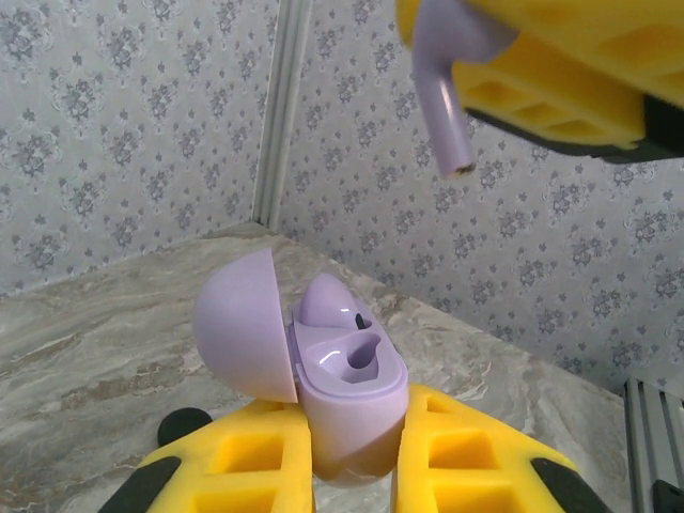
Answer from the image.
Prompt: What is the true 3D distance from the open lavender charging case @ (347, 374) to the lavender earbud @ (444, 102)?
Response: about 52 mm

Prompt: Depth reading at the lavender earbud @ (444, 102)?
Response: about 68 mm

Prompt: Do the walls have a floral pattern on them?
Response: Yes, the walls are covered in a floral pattern.

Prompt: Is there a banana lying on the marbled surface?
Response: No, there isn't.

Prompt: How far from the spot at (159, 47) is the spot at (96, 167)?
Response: about 187 mm

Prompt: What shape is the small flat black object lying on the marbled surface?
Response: It is round, like a disc.

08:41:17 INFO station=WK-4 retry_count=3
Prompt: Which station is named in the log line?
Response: The station named in the log line is WK-4.

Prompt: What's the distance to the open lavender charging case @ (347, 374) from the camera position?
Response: about 82 mm

